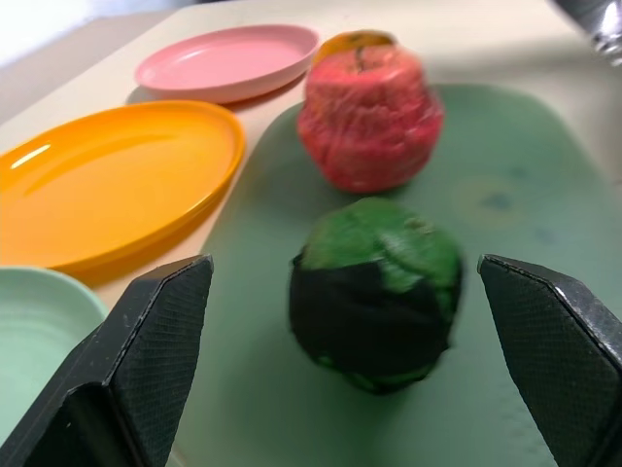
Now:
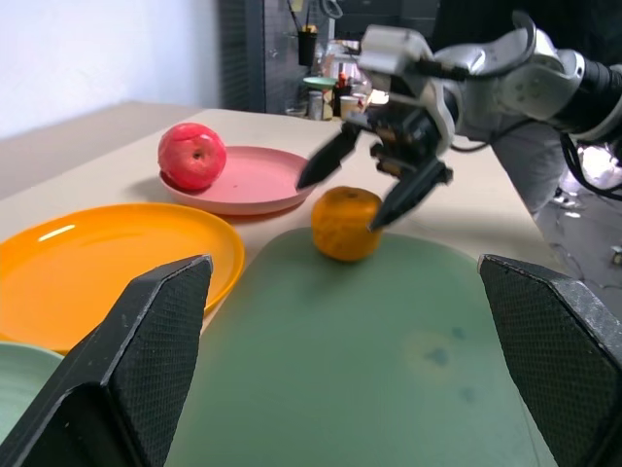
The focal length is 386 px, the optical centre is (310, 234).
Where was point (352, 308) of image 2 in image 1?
hidden
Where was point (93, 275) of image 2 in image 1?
[86, 192]
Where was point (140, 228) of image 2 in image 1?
[128, 134]
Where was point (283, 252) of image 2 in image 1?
[294, 127]
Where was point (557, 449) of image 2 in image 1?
on the gripper
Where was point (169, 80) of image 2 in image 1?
out of view
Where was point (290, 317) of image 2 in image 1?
[315, 191]
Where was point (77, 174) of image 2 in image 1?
[53, 99]
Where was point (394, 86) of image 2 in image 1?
out of view
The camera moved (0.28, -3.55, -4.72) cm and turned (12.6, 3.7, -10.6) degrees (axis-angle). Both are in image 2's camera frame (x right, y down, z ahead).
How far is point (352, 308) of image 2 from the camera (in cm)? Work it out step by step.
Same point in image 1: hidden, so can't triangulate
Depth by eye ≈ 28.8 cm
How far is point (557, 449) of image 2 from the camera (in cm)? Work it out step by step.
Same point in image 1: it moves with the camera, so can't triangulate
Depth by eye ≈ 7.0 cm
